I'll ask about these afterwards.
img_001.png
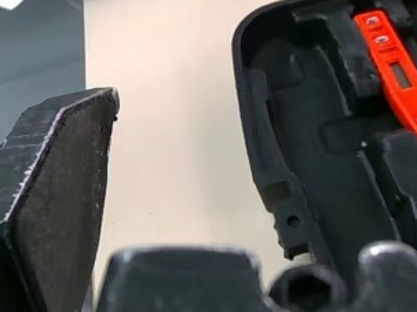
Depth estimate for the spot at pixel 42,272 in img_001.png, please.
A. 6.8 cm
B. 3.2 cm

A. 6.8 cm

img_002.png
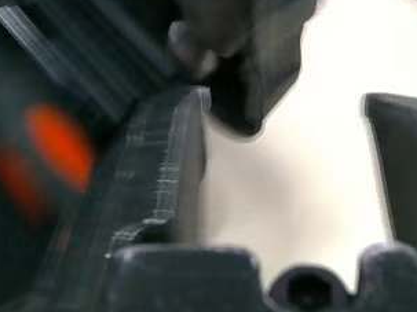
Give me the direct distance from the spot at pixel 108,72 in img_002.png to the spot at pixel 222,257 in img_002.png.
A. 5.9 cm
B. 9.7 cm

B. 9.7 cm

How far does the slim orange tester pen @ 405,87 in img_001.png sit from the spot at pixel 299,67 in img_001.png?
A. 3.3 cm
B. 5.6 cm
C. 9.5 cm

B. 5.6 cm

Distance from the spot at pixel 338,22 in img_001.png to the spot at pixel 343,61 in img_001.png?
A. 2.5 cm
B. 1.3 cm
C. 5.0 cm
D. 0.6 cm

A. 2.5 cm

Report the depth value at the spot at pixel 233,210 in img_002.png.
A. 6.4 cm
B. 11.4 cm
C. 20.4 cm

C. 20.4 cm

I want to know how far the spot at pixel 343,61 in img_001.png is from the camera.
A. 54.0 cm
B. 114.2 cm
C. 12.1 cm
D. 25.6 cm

D. 25.6 cm

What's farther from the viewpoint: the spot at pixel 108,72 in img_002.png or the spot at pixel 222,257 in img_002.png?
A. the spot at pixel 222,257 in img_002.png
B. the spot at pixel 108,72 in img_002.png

B. the spot at pixel 108,72 in img_002.png

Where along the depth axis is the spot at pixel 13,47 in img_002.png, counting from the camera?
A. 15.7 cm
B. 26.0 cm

A. 15.7 cm

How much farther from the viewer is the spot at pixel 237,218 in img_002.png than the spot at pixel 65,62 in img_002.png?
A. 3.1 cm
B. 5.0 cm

B. 5.0 cm

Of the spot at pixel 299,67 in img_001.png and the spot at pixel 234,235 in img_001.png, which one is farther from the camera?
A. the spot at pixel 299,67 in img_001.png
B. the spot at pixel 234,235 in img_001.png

A. the spot at pixel 299,67 in img_001.png

